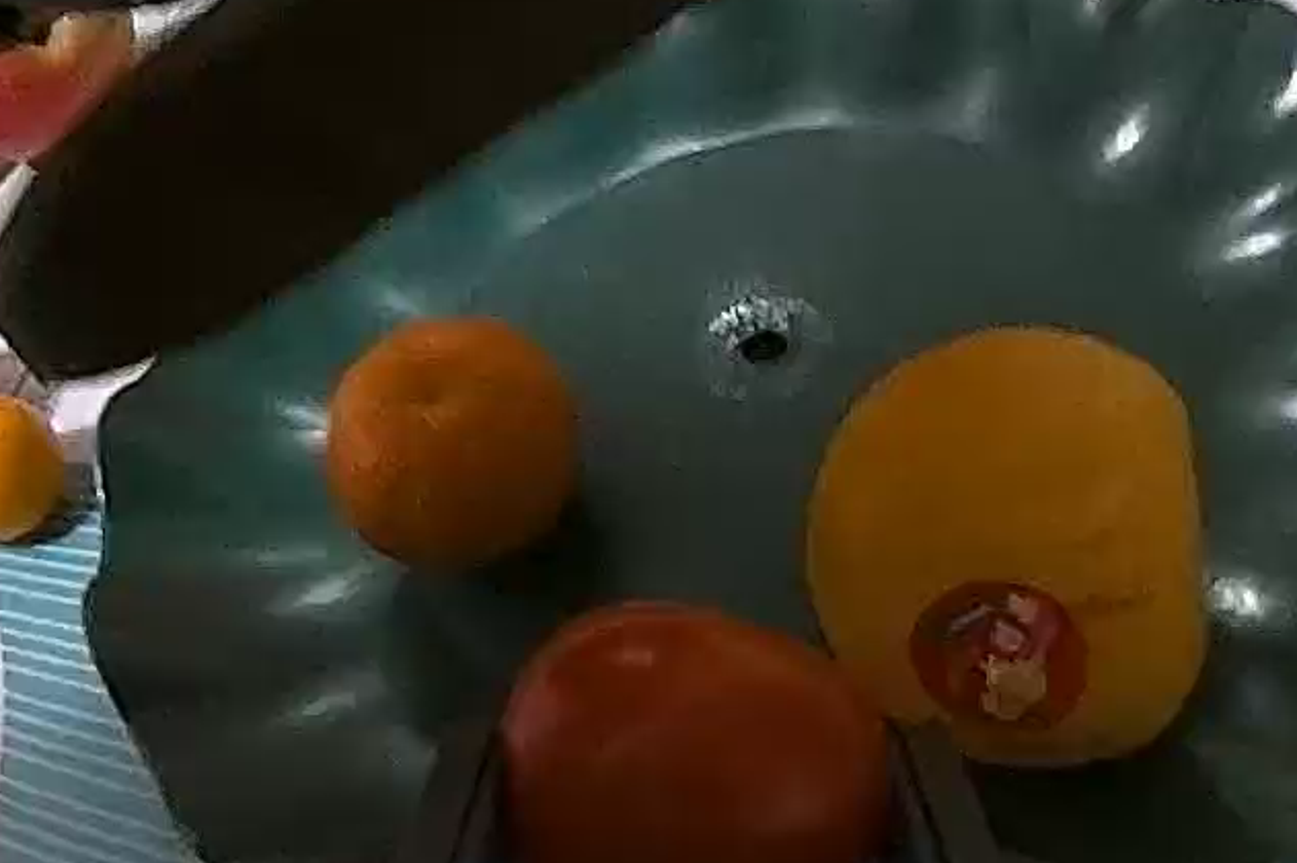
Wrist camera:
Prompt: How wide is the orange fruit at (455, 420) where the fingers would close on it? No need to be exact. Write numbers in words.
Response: thirty-seven millimetres

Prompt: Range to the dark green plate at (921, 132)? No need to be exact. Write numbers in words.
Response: two hundred forty-six millimetres

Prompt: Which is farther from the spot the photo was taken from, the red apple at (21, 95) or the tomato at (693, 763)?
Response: the red apple

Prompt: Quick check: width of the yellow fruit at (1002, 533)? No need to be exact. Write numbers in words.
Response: forty-seven millimetres

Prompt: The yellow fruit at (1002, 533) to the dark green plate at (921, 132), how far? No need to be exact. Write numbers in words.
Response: one hundred thirty-four millimetres

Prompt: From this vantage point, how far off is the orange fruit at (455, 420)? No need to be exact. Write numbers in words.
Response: one hundred seventy-six millimetres

